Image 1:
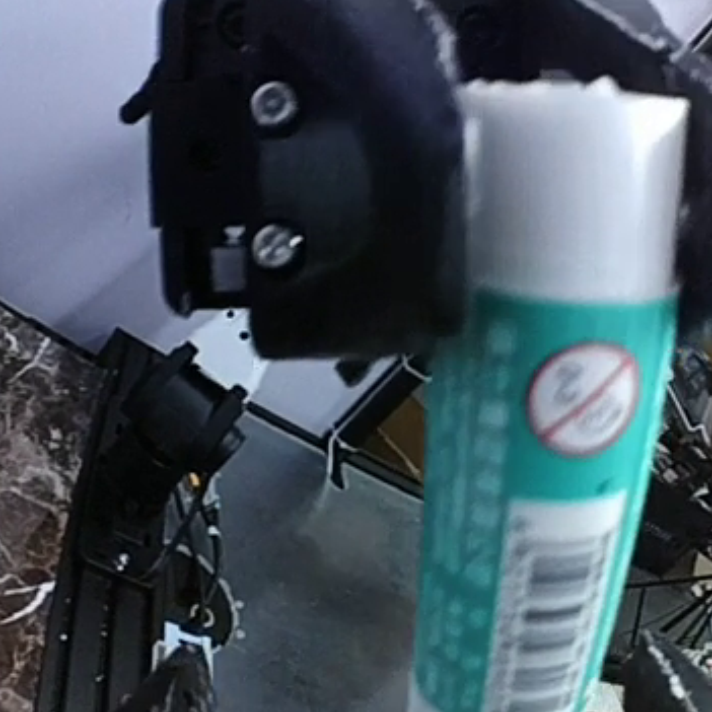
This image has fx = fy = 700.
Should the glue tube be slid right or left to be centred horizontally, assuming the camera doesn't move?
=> Left
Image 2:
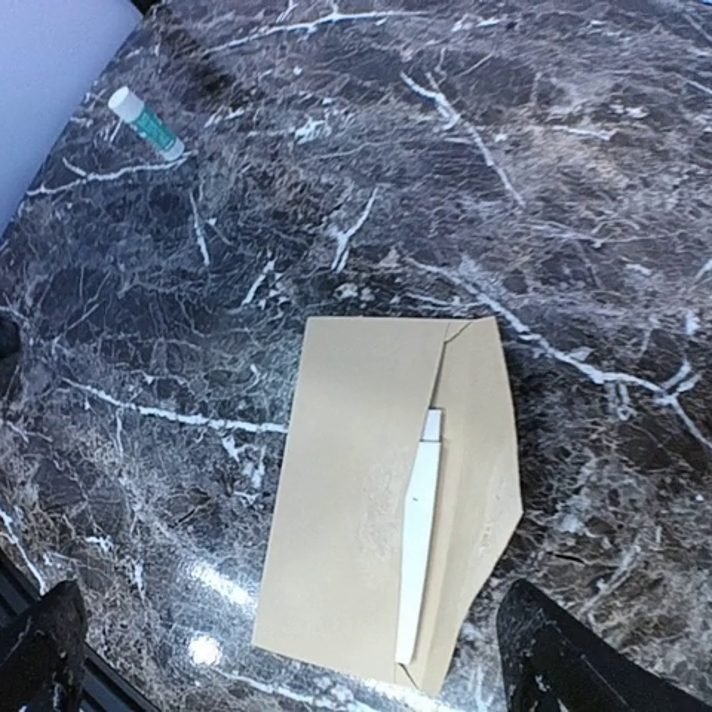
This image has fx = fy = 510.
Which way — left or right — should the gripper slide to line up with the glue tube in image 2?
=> Left
